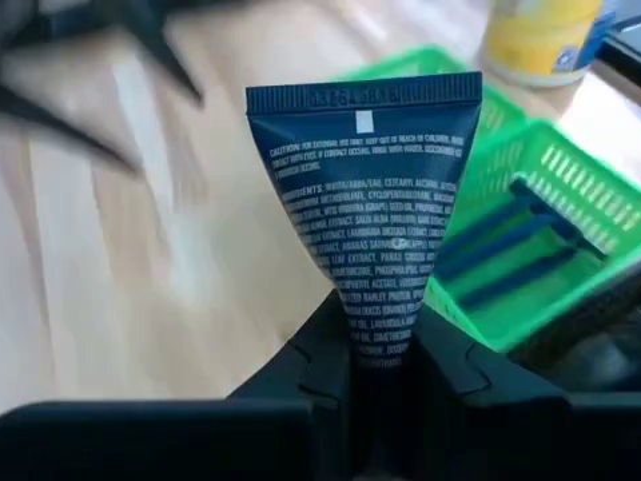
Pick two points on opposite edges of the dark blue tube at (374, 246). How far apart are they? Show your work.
Actual size: about 5.4 cm
Edge pixels: (363, 81), (383, 369)
Size in the image = sqrt((383 - 363)^2 + (369 - 81)^2) = 289 px
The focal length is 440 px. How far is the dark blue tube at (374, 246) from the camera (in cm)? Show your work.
Depth = focal length * actual size / size in the image = 440 * 5.4 / 289 = 8.2 cm
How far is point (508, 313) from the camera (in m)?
0.276
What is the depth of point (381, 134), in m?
0.080
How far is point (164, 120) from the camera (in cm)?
40.2
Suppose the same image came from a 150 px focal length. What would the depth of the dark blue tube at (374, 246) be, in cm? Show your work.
Depth = focal length * actual size / size in the image = 150 * 5.4 / 289 = 2.8 cm
